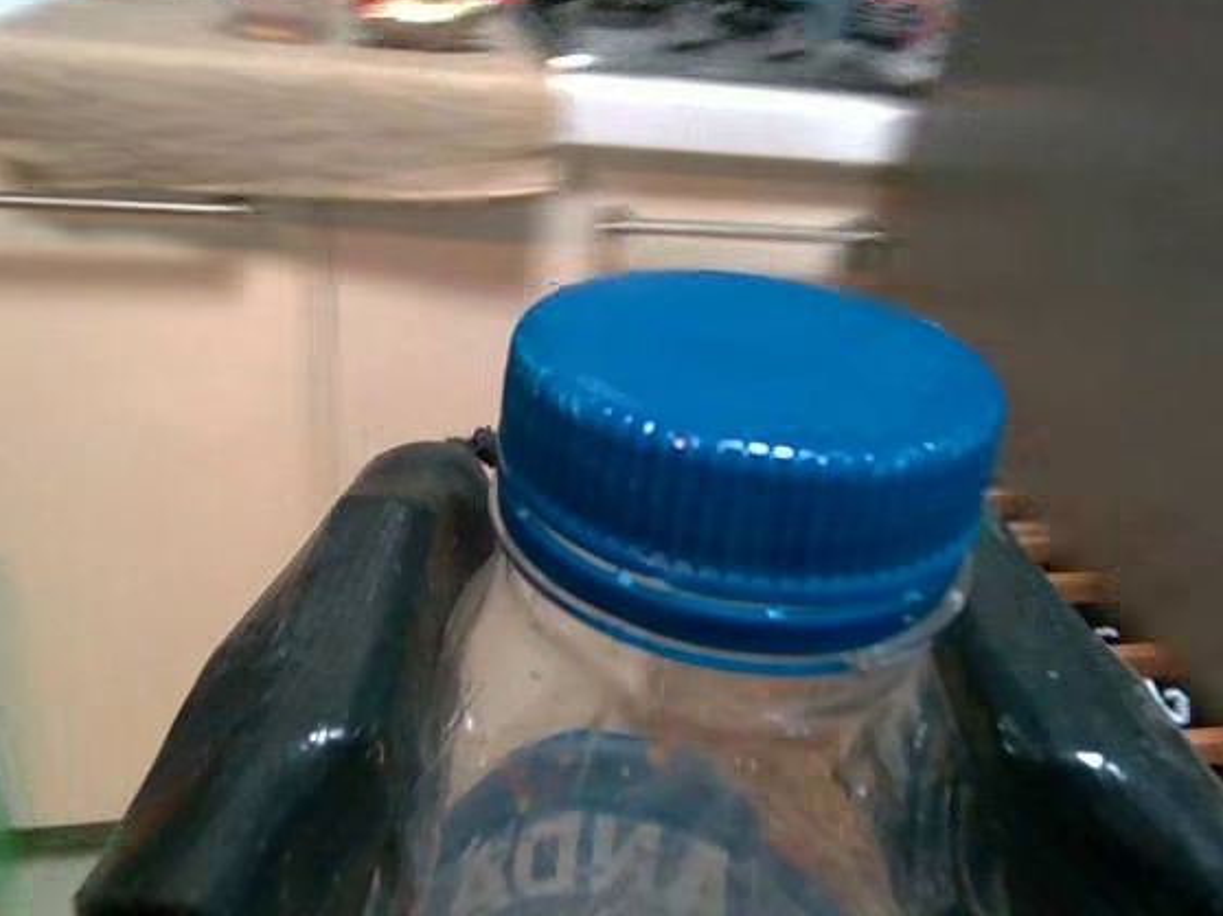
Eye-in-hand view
To grasp the blue cap @ x=755, y=421, the gripper must open about 3.5 cm.
The camera sees the blue cap @ x=755, y=421 at a depth of 5.7 cm.
